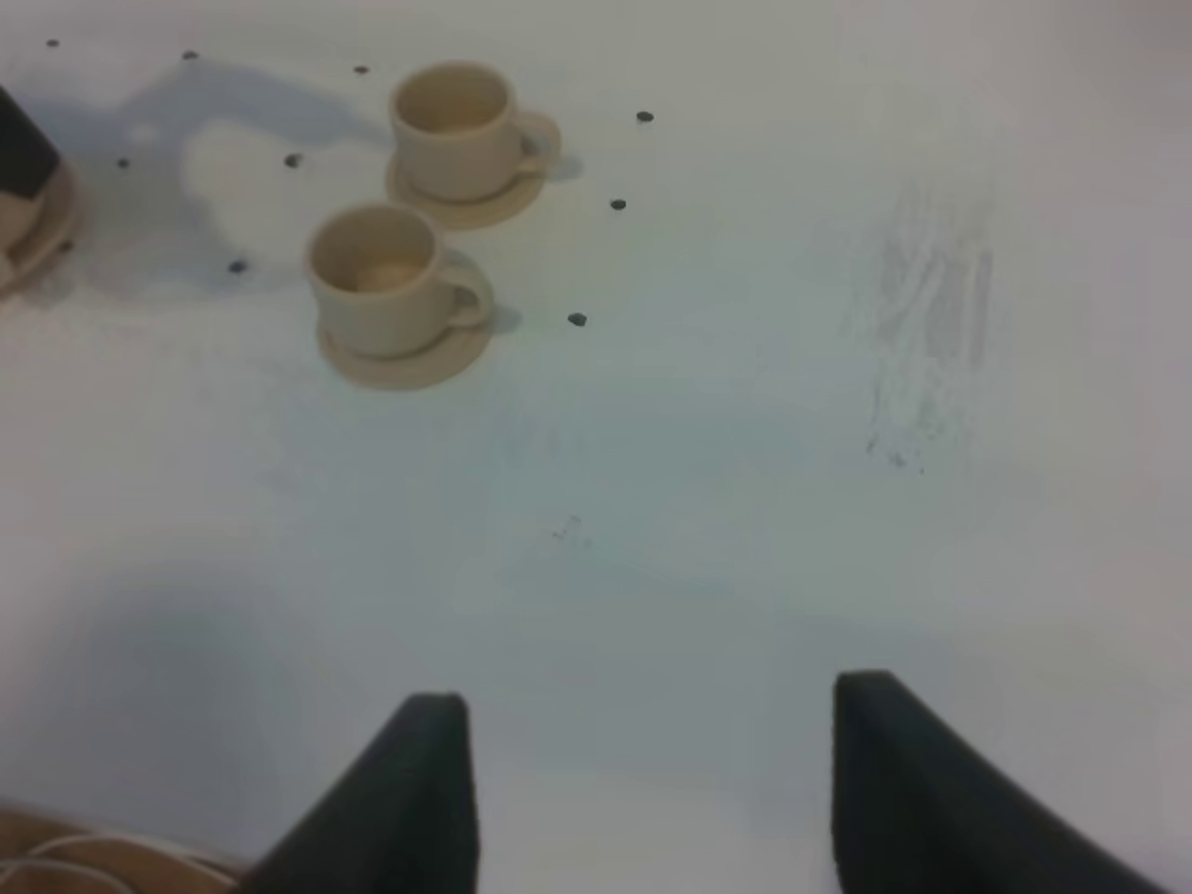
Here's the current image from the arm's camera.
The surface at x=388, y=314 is 3.6 cm above the table.
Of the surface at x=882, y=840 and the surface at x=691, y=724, the surface at x=882, y=840 is higher.
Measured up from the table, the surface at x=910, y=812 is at 25.1 cm.
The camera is 35.3 cm above the table.
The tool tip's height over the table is 23.8 cm.
